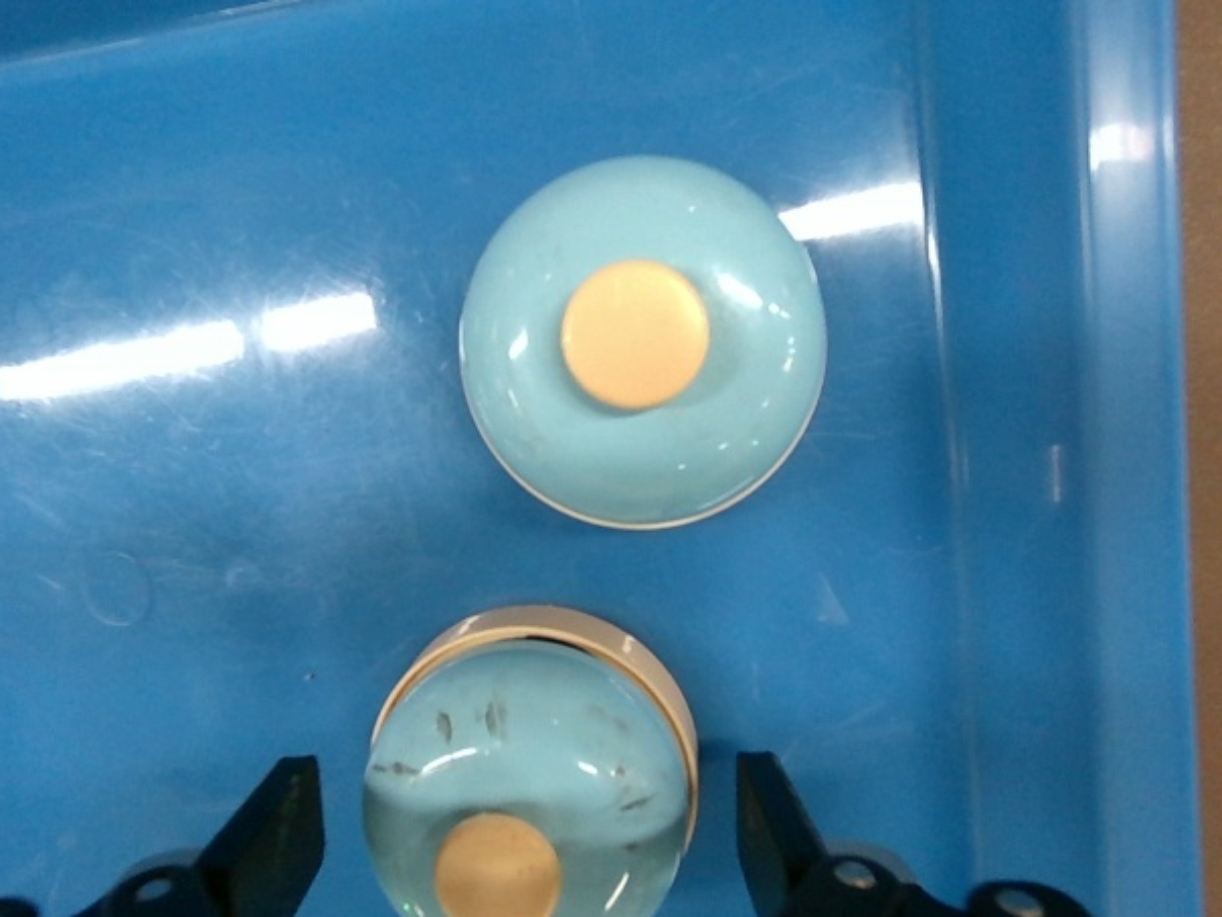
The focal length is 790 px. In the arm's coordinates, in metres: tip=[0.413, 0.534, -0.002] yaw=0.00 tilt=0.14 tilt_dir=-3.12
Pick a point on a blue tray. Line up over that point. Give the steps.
Blue tray: pixel (195, 557)
Spot straight below the gripper: (528, 774)
Error right in the image ≈ -0.069 m
Error up in the image ≈ 0.046 m
Image right, in the arm's axes = (cos(yaw), sin(yaw)) = (cos(0.00), sin(0.00)) = (1.000, 0.000)
Image up, in the arm's axes = (-sin(yaw), cos(yaw)) = (0.000, 1.000)
Move = error right × image right + error up × image up = -0.069 × (1.000, 0.000) + 0.046 × (0.000, 1.000) = (-0.069, 0.046) m
Target = tip + move = (0.413, 0.534) + (-0.069, 0.046) = (0.344, 0.580) m
Length of the move = √((-0.069)² + 0.046²) = 0.083 m
Lined up to begin with (within 0.02 m)? 0.083 ≥ 0.02, so no
